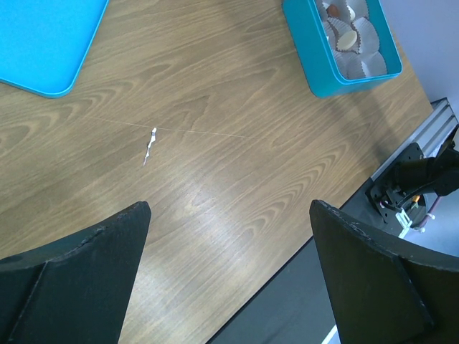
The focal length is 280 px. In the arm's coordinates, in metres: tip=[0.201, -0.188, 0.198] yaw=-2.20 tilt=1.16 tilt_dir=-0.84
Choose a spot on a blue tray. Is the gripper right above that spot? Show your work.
Blue tray: pixel (46, 35)
Going straight down, the gripper lands at: (156, 224)
Offset right in the picture: about -0.129 m
Offset up in the picture: about 0.196 m
Picture right, in the arm's axes = (cos(yaw), sin(yaw)) = (cos(-2.20), sin(-2.20)) = (-0.589, -0.808)
Picture up, in the arm's axes = (-sin(yaw), cos(yaw)) = (0.808, -0.589)
Move = offset right * picture right + offset up * picture up = -0.129 * (-0.589, -0.808) + 0.196 * (0.808, -0.589) = (0.234, -0.011) m
Goal = tip + move = (0.201, -0.188) + (0.234, -0.011) = (0.435, -0.199) m
Distance to move = sqrt(0.234^2 + (-0.011)^2) = 0.234 m
Lined up (within 0.02 m)? 0.234 >= 0.02, so no
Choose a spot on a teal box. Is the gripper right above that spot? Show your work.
Teal box: pixel (327, 82)
Going straight down, the gripper lands at: (156, 224)
Offset right in the picture: about 0.241 m
Offset up in the picture: about 0.219 m
Picture right, in the arm's axes = (cos(yaw), sin(yaw)) = (cos(-2.20), sin(-2.20)) = (-0.589, -0.808)
Picture up, in the arm's axes = (-sin(yaw), cos(yaw)) = (0.808, -0.589)
Move = offset right * picture right + offset up * picture up = 0.241 * (-0.589, -0.808) + 0.219 * (0.808, -0.589) = (0.035, -0.324) m
Goal = tip + move = (0.201, -0.188) + (0.035, -0.324) = (0.236, -0.512) m
Distance to move = sqrt(0.035^2 + (-0.324)^2) = 0.326 m
Lined up (within 0.02 m)? 0.326 >= 0.02, so no
